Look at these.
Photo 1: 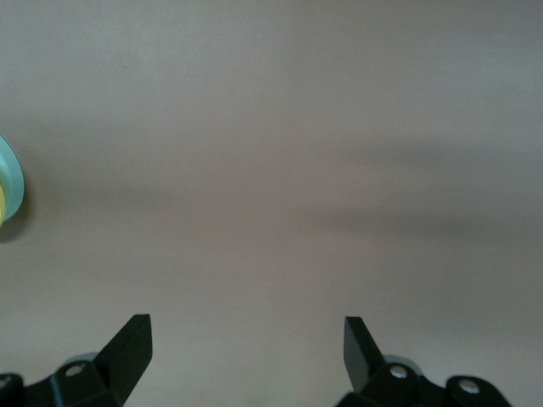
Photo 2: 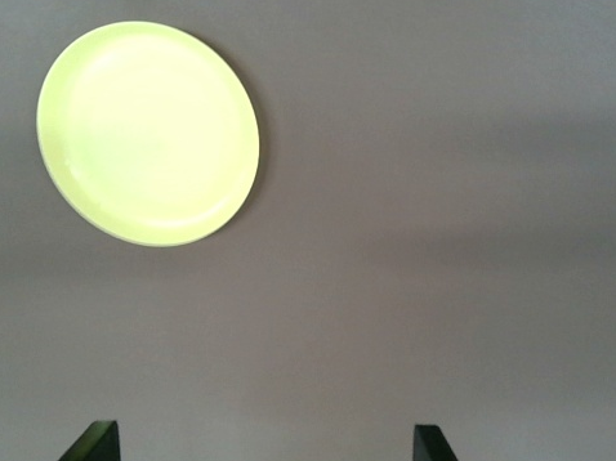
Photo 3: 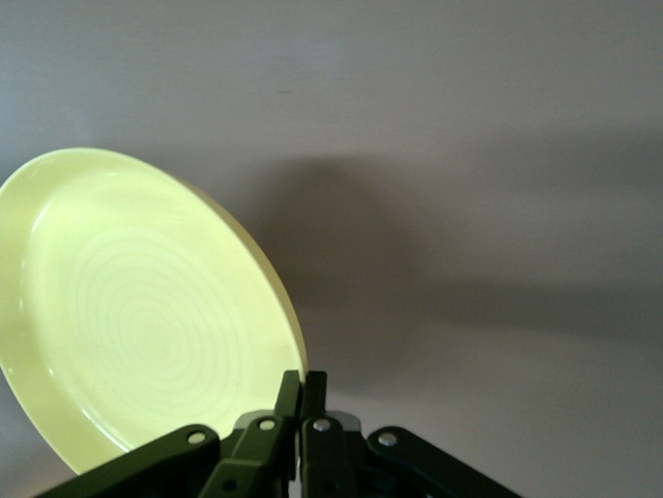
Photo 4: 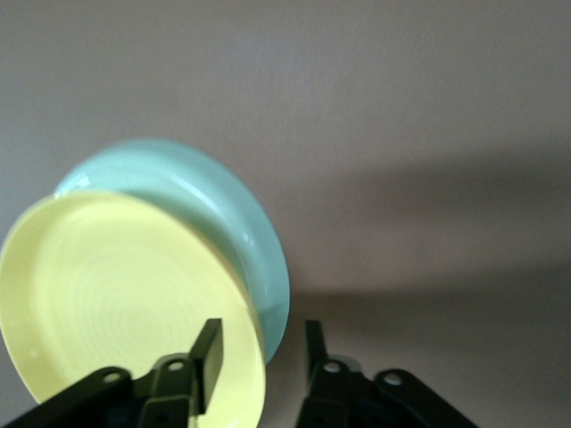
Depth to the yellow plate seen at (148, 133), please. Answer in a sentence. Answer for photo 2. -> The camera sees the yellow plate seen at (148, 133) at a depth of 43.0 cm.
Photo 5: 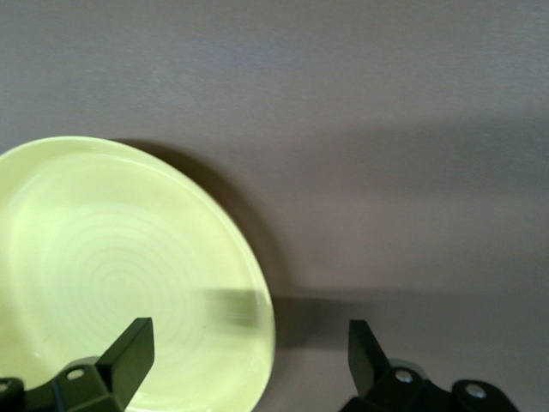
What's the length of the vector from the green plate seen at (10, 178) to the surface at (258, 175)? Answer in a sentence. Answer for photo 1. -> The segment joining the green plate seen at (10, 178) and the surface at (258, 175) has a length of 37.2 cm.
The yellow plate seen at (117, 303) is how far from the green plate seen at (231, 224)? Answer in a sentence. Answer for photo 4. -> As the crow flies, the green plate seen at (231, 224) to the yellow plate seen at (117, 303) is 10.9 cm.
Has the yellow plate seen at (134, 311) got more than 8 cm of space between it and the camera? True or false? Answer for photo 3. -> True.
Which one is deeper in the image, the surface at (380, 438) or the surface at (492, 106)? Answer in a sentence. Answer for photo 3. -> Between the surface at (492, 106) and the surface at (380, 438), the one lying at greater depth is the surface at (492, 106).
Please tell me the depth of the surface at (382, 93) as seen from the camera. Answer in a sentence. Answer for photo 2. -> The distance from the camera to the surface at (382, 93) is 41.7 cm.
